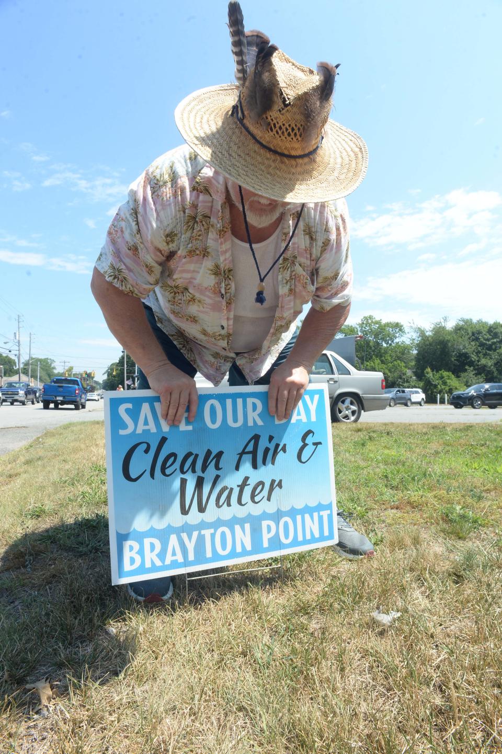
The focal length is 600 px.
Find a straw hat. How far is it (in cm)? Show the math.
Position in the image: (274, 128)
Opposite edges: (201, 89), (362, 179)
Size in the image = √((362 - 201)² + (179 - 89)²) = 184 px
Actual size ≈ 38.1 cm
Depth = focal length × actual size / size in the image = 600 × 38.1 / 184 = 124.2 cm
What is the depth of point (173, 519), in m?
1.446
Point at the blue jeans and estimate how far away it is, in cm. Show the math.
Position in the image: (191, 372)
Opposite edges: (148, 595), (193, 365)
Size in the image = √((193 - 148)² + (595 - 365)²) = 234 px
Actual size ≈ 68.5 cm
Depth = focal length × actual size / size in the image = 600 × 68.5 / 234 = 175.6 cm
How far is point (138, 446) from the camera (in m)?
1.445
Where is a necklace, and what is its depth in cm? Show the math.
Position in the image: (261, 277)
Opposite edges: (239, 185), (264, 301)
Size in the image = √((264 - 239)² + (301 - 185)²) = 119 px
Actual size ≈ 30.6 cm
Depth = focal length × actual size / size in the image = 600 × 30.6 / 119 = 154.3 cm
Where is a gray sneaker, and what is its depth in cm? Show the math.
Position in the image: (351, 539)
Opposite edges: (337, 511), (362, 557)
Size in the image = √((362 - 337)² + (557 - 511)²) = 52 px
Actual size ≈ 14.8 cm
Depth = focal length × actual size / size in the image = 600 × 14.8 / 52 = 170.8 cm
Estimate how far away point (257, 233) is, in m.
1.432
